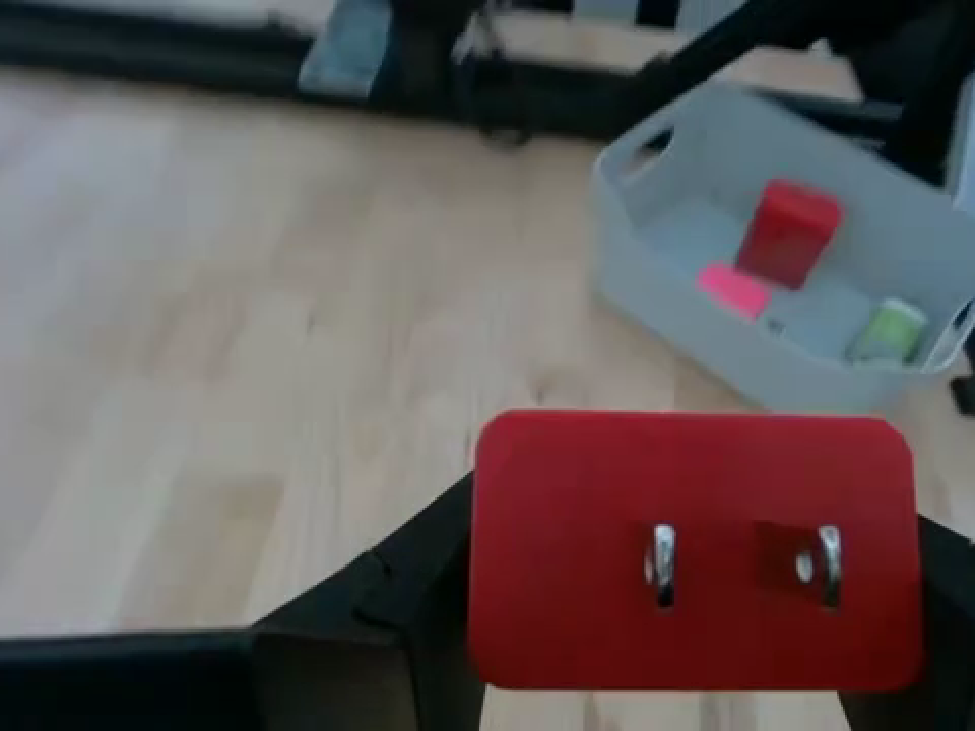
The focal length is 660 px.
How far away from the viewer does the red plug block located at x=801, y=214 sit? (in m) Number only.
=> 0.364
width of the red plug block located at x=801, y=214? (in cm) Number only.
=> 4.2
